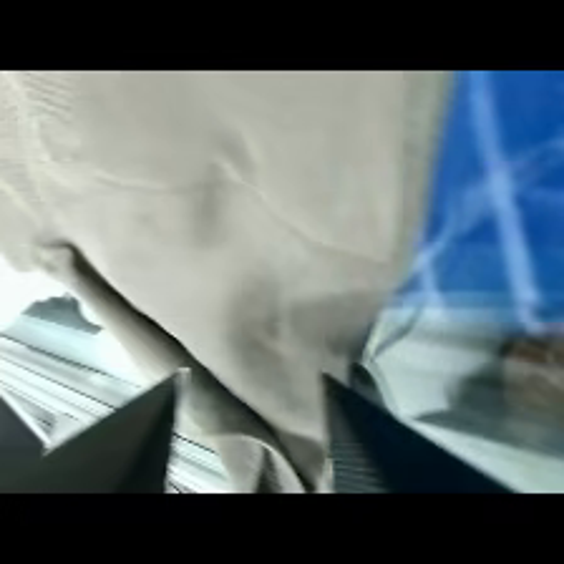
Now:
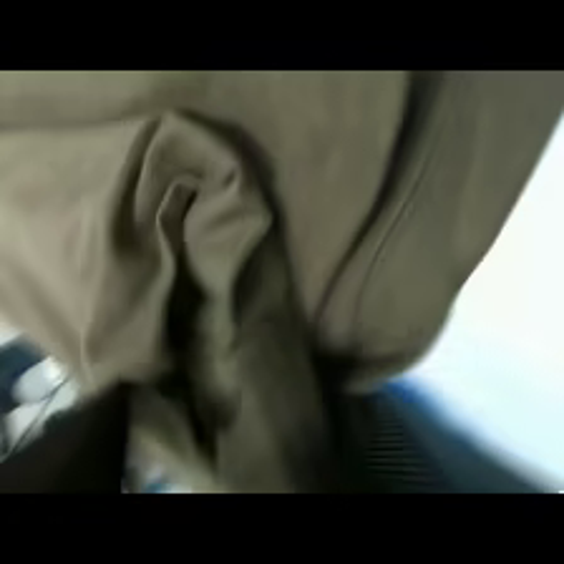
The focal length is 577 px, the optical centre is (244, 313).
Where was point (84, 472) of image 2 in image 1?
on the gripper
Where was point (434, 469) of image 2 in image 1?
on the gripper
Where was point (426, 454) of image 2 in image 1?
on the gripper
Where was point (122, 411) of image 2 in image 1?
on the gripper
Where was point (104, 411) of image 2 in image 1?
on the gripper
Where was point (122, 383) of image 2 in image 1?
moved
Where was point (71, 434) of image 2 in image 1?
on the gripper
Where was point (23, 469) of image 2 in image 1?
on the gripper
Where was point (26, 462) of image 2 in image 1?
on the gripper
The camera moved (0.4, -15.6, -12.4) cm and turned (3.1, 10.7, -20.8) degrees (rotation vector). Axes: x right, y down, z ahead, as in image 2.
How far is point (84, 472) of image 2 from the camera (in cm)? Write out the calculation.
Match in image 1: it moves with the camera, so can't triangulate
Depth ≈ 13.7 cm
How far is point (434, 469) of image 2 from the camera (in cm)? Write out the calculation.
Match in image 1: it moves with the camera, so can't triangulate
Depth ≈ 13.1 cm
